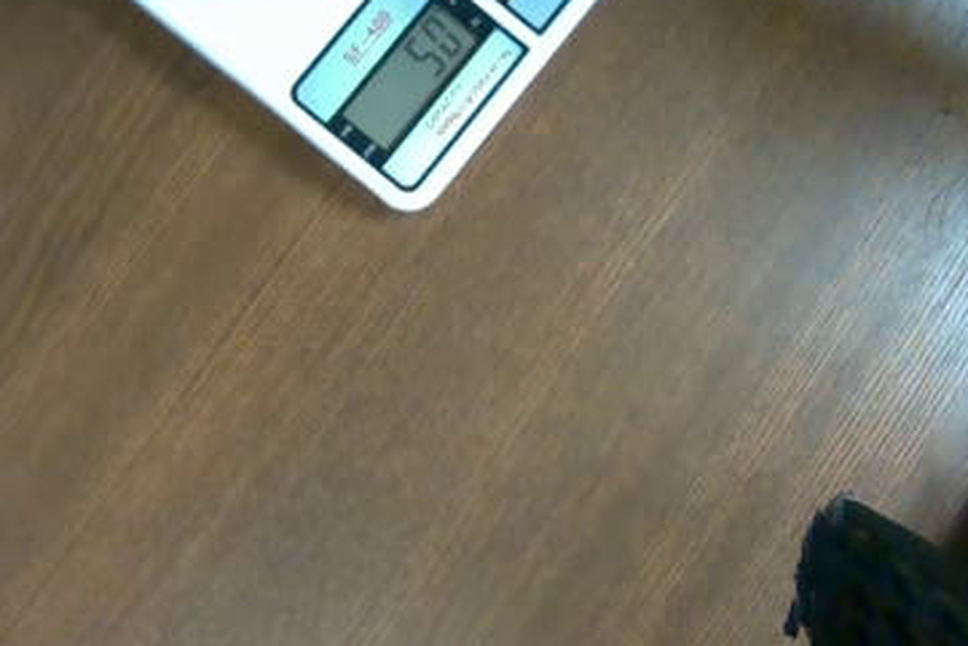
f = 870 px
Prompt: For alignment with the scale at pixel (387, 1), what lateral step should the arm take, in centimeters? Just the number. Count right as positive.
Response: -0.8

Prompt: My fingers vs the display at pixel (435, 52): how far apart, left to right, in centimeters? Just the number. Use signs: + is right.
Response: 0.9

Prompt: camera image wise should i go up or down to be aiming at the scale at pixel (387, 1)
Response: up

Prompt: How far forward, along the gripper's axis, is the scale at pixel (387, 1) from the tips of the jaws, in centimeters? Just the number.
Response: 23.9

